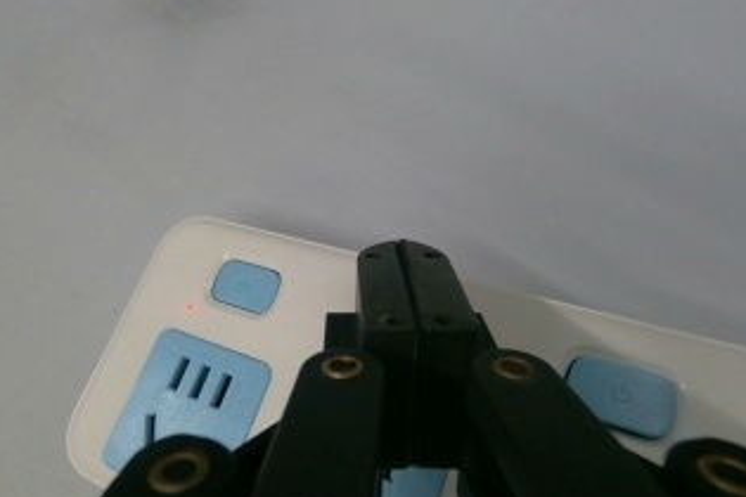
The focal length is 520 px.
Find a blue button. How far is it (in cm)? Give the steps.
Position in the image: (247, 287)
Edge pixels: (239, 308), (253, 265)
Size in the image = √((253 − 239)² + (308 − 265)²) = 45 px
Real size ≈ 1.1 cm
Distance = focal length × real size ÷ size in the image = 520 × 1.1 ÷ 45 = 12.7 cm
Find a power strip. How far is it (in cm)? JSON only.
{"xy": [219, 334], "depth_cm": 12.2}
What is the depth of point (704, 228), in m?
0.125
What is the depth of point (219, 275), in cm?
12.9
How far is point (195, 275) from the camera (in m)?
0.131
